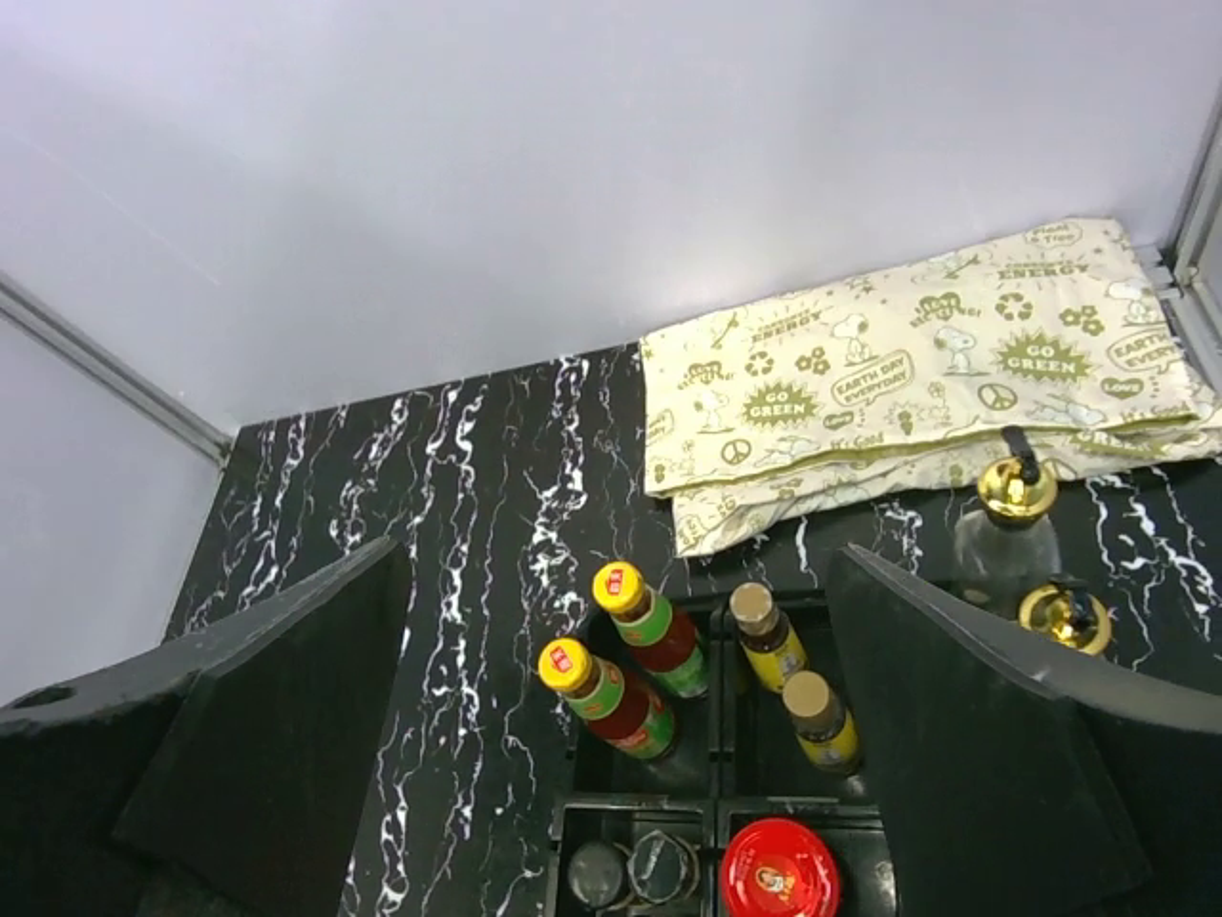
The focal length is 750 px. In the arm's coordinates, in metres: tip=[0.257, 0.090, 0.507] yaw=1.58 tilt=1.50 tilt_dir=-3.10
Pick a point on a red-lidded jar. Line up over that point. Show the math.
Red-lidded jar: pixel (778, 870)
Where the gripper would land: (861, 872)
Error right in the image ≈ -0.034 m
Error up in the image ≈ -0.013 m
Image right, in the arm's axes = (cos(yaw), sin(yaw)) = (cos(1.58), sin(1.58)) = (-0.009, 1.000)
Image up, in the arm's axes = (-sin(yaw), cos(yaw)) = (-1.000, -0.009)
Move = error right · image right + error up · image up = -0.034 · (-0.009, 1.000) + (-0.013) · (-1.000, -0.009) = (0.013, -0.034) m
New position = tip + move = (0.257, 0.090) + (0.013, -0.034) = (0.270, 0.056) m
Distance to move = √(0.013² + (-0.034)²) = 0.036 m
Lined up to begin with (within 0.02 m)? 0.036 ≥ 0.02, so no
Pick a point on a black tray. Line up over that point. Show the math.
Black tray: pixel (736, 772)
Where the gripper would land: (861, 872)
Error right in the image ≈ -0.067 m
Error up in the image ≈ 0.057 m
Image right, in the arm's axes = (cos(yaw), sin(yaw)) = (cos(1.58), sin(1.58)) = (-0.009, 1.000)
Image up, in the arm's axes = (-sin(yaw), cos(yaw)) = (-1.000, -0.009)
Move = error right · image right + error up · image up = -0.067 · (-0.009, 1.000) + 0.057 · (-1.000, -0.009) = (-0.056, -0.068) m
New position = tip + move = (0.257, 0.090) + (-0.056, -0.068) = (0.201, 0.022) m
Distance to move = √((-0.056)² + (-0.068)²) = 0.088 m
Lined up to begin with (within 0.02 m)? 0.088 ≥ 0.02, so no
